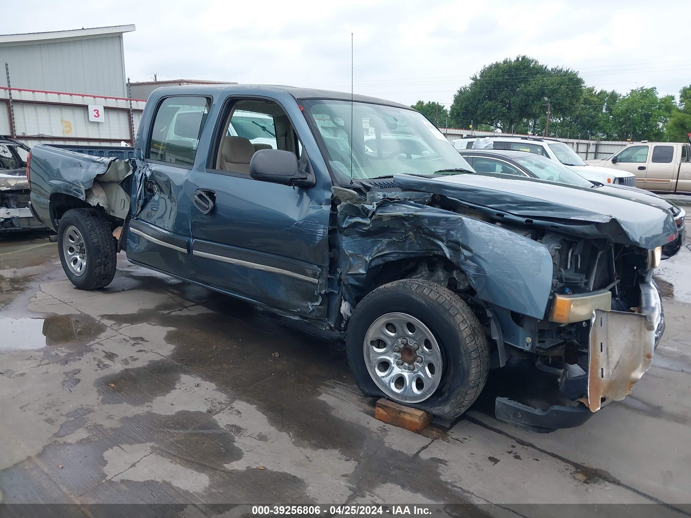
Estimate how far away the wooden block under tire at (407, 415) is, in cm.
308.2
